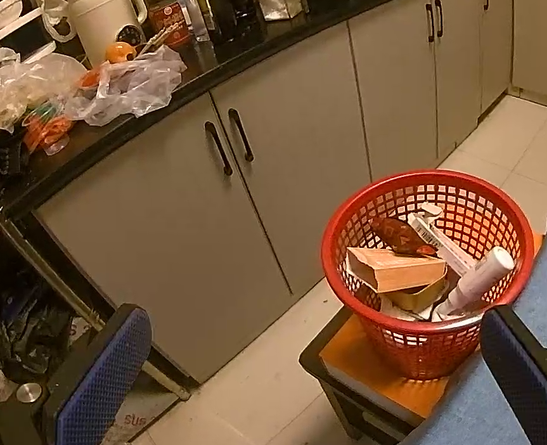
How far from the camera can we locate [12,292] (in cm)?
69.5

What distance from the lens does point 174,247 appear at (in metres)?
0.81

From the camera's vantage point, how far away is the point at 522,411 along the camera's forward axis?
7.5cm

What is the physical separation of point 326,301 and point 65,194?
0.83 meters

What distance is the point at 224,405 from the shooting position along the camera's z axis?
1025 mm

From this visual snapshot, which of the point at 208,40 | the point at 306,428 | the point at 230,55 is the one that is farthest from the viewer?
the point at 306,428

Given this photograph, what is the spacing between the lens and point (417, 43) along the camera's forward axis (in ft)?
3.34

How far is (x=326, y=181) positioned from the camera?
1030 millimetres

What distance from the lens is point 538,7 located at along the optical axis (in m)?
1.23

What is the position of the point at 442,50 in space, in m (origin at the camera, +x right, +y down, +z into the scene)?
(0.557, -0.573, 1.123)

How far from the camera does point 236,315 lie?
103.3 cm

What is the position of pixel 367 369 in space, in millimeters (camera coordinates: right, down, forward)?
(113, 185, 453)

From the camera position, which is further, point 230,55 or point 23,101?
point 230,55

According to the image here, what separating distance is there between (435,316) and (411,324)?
121 millimetres

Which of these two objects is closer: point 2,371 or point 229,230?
point 2,371

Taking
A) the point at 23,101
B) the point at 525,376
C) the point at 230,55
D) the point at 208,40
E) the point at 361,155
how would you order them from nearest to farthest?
1. the point at 525,376
2. the point at 23,101
3. the point at 230,55
4. the point at 208,40
5. the point at 361,155

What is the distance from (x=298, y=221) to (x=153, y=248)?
40.6 centimetres

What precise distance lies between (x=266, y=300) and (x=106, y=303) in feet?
1.53

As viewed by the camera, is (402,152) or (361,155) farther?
(402,152)

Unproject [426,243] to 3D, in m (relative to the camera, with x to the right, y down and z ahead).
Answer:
(0.158, 0.024, 0.385)

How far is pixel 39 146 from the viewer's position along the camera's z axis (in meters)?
0.63

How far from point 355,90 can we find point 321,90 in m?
0.13

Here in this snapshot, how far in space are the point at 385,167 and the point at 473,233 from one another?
801 millimetres
